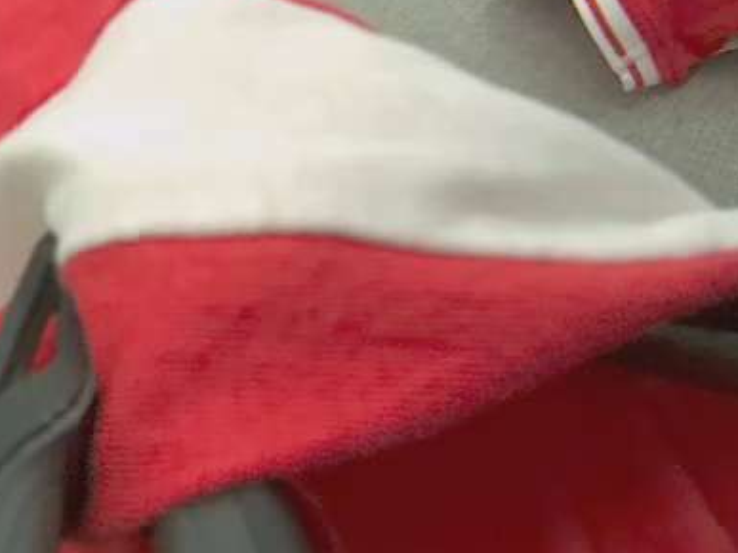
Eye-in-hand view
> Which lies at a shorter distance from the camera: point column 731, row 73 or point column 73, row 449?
Should be point column 73, row 449.
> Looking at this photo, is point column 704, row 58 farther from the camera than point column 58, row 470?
Yes
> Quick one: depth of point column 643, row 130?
Close to 44.2 centimeters.
